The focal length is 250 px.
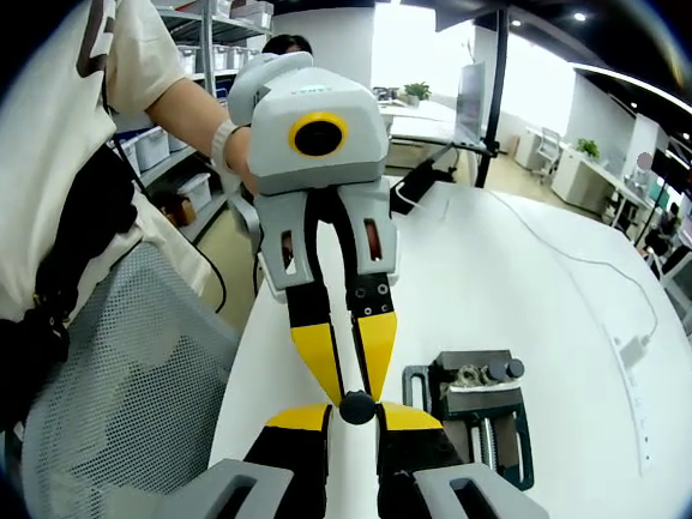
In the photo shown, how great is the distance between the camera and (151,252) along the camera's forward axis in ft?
0.645

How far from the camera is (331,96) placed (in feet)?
0.311

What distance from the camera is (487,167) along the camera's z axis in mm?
772

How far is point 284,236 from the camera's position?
144 millimetres

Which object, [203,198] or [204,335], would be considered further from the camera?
[203,198]

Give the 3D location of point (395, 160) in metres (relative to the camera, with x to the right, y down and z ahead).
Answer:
(0.622, -1.287, 3.058)

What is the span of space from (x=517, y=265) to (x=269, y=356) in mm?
414

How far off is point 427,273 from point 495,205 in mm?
350

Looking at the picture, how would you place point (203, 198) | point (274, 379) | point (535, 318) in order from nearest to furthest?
point (274, 379)
point (535, 318)
point (203, 198)

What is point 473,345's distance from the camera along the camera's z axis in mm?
262

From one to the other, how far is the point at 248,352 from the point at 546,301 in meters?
0.435

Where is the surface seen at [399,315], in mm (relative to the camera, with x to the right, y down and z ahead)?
(66, 68, 298)

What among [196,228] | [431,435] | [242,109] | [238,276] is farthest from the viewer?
[196,228]

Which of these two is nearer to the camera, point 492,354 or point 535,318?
point 492,354

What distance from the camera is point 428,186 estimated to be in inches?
22.87

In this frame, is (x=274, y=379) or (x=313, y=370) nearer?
(x=313, y=370)

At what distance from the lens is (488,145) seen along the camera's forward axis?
0.684 metres

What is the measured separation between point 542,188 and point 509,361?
411.7 cm

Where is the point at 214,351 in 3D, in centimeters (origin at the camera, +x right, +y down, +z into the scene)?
(-15.3, 10.3, 25.1)

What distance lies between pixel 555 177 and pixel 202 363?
14.210ft

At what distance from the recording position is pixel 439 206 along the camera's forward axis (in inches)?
20.22

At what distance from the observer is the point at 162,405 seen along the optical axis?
0.167 m

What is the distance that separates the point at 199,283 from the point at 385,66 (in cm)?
470.7
